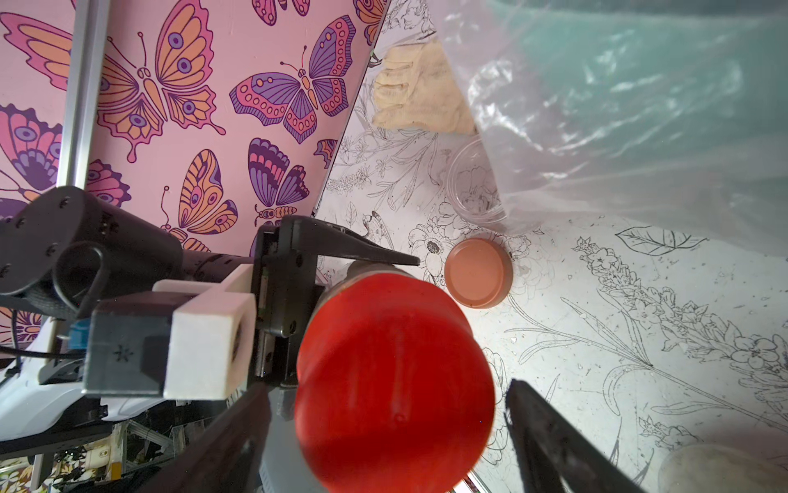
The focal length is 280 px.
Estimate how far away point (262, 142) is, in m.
0.586
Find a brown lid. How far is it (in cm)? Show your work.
Location: (477, 272)
Opposite edges: (444, 273), (512, 273)
Size in the image = 512 - 444 = 68 px
Physical size ≈ 8.2 cm
Distance from the camera = focal length * physical size / size in the image = 280 * 8.2 / 68 = 33.8 cm
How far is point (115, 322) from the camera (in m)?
0.092
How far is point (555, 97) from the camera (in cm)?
7.1
